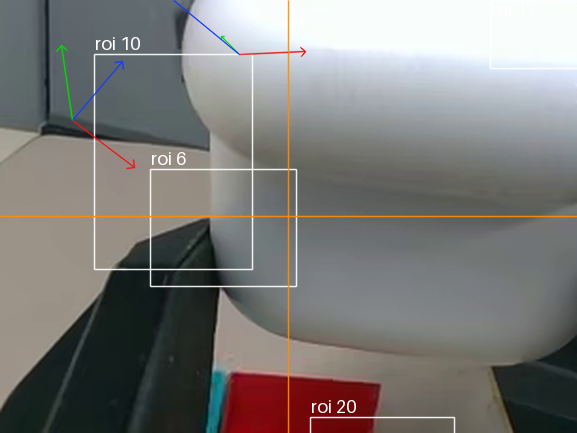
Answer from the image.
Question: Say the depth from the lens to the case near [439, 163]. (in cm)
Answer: ~7.3 cm

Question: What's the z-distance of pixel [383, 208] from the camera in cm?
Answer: ~8.4 cm

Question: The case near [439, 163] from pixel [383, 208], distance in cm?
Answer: ~1.3 cm

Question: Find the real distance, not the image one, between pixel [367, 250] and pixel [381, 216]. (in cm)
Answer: ~0.5 cm

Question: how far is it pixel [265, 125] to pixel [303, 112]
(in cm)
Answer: ~0.4 cm

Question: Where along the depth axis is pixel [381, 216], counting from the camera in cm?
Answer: ~8.5 cm

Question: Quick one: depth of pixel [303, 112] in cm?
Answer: ~7.2 cm

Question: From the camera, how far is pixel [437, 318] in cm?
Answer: ~9.1 cm

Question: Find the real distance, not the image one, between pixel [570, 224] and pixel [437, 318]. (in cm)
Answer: ~2.0 cm

